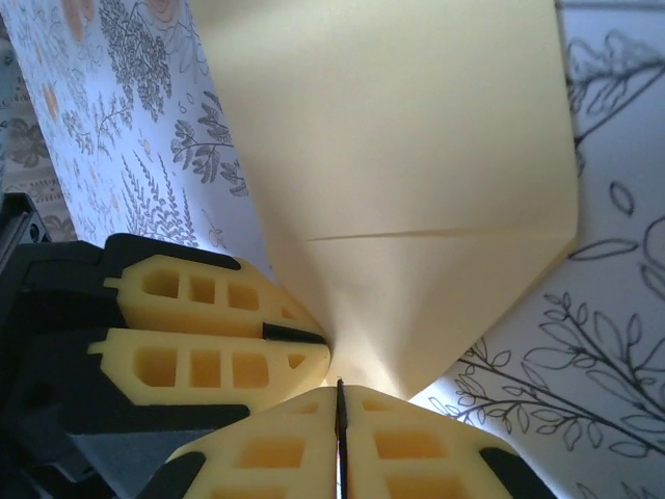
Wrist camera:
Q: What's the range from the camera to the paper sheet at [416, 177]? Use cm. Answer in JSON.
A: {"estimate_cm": 8.3}
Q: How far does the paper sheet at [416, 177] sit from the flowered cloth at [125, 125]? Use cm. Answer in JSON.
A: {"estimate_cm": 20.8}
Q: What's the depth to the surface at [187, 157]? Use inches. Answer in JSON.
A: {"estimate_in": 6.8}
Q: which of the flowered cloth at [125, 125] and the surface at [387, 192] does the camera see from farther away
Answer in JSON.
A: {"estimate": "flowered cloth at [125, 125]"}
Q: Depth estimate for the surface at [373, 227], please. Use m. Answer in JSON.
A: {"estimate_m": 0.097}
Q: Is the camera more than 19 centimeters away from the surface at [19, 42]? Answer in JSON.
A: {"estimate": true}
